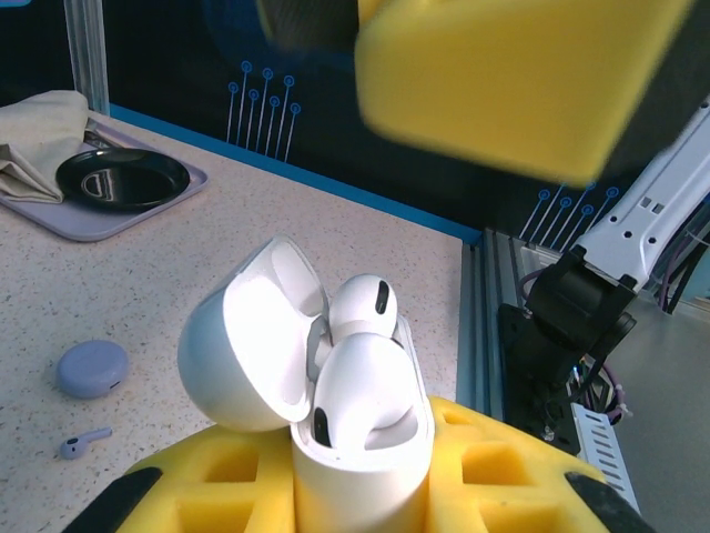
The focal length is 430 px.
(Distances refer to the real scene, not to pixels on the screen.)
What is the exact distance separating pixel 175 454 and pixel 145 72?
827 mm

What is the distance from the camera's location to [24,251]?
0.43 metres

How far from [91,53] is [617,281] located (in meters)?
0.83

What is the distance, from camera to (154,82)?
739 millimetres

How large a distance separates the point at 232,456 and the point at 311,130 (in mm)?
706

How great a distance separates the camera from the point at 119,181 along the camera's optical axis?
53.9 cm

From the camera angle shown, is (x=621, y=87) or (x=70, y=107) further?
(x=70, y=107)

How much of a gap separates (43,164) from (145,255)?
0.20 m

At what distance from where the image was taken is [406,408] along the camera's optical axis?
65 millimetres

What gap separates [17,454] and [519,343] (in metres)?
0.44

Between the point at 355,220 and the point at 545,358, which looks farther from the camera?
the point at 355,220

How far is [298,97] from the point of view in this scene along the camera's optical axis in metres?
0.70

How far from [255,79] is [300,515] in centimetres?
73.5

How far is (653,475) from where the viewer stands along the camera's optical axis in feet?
1.35

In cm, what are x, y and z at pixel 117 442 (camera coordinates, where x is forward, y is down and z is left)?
(30.9, 12.7, 17.2)

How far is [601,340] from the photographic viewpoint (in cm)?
38.7

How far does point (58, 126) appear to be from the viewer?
0.58m

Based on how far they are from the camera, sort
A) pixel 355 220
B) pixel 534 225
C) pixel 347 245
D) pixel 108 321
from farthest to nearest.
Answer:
pixel 534 225, pixel 355 220, pixel 347 245, pixel 108 321

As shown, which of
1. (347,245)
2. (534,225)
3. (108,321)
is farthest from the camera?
(534,225)

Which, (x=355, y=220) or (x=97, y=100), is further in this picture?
(x=97, y=100)

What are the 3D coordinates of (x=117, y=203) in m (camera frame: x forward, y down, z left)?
(0.499, -0.072, 0.277)

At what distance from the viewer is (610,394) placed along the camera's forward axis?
48.0 cm

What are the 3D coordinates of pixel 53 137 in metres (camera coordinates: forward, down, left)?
(0.572, -0.172, 0.403)
